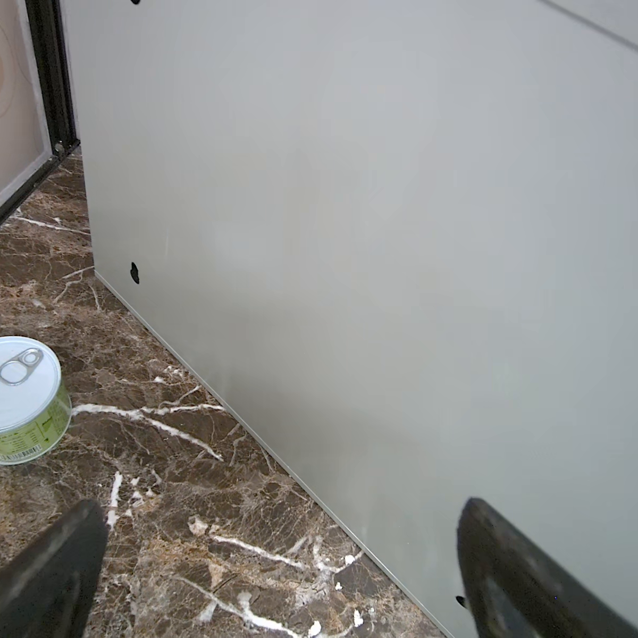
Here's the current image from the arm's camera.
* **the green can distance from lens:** 26.2cm.
